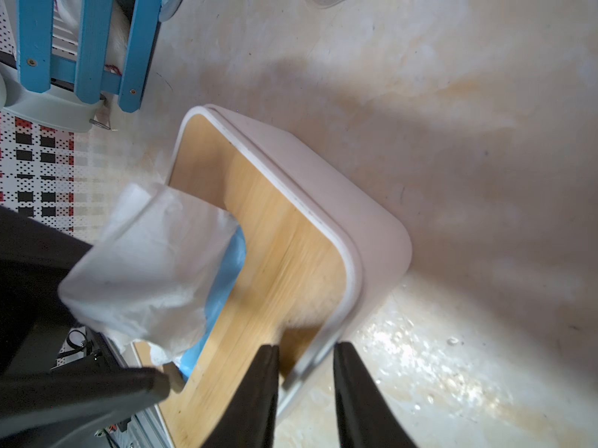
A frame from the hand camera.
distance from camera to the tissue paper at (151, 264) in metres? 0.100 m
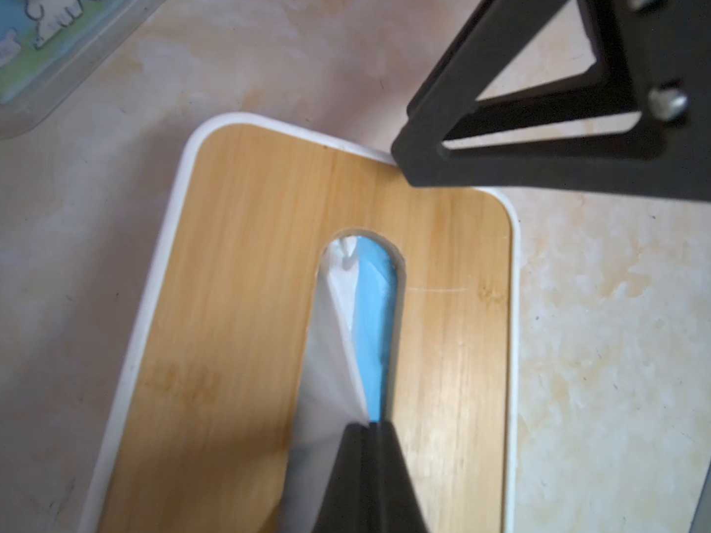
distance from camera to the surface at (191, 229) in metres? 0.099 m
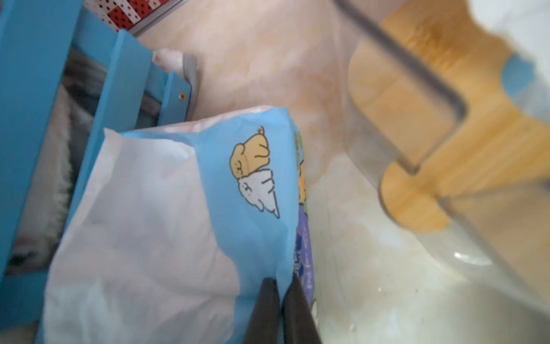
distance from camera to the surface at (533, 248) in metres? 0.059 m
